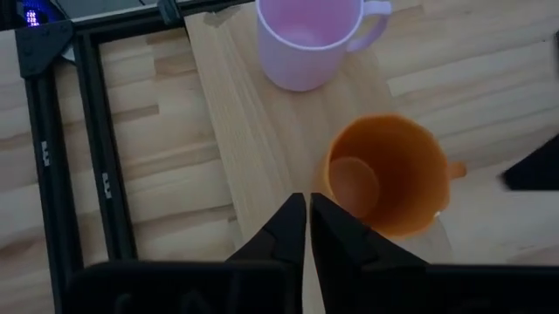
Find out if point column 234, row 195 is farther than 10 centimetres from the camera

Yes.

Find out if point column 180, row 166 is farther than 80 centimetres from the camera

No.

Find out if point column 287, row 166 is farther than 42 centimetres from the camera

No.

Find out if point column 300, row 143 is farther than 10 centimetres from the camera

Yes.

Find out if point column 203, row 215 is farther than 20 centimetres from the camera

Yes.

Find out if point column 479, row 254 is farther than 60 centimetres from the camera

No.

